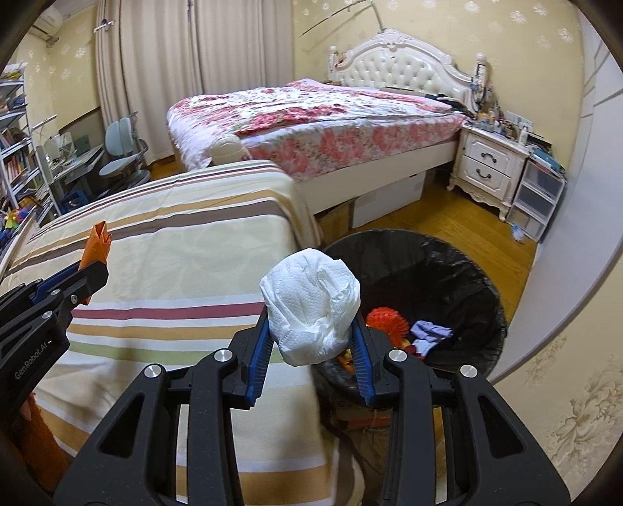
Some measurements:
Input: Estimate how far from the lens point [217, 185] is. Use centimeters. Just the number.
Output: 35.3
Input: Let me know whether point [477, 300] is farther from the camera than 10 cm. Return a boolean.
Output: true
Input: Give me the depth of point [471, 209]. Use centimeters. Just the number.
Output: 144.3
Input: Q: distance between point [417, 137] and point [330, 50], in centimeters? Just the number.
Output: 222.7
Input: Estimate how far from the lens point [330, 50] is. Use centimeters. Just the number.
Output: 221.4
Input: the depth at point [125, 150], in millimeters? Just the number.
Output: 1747
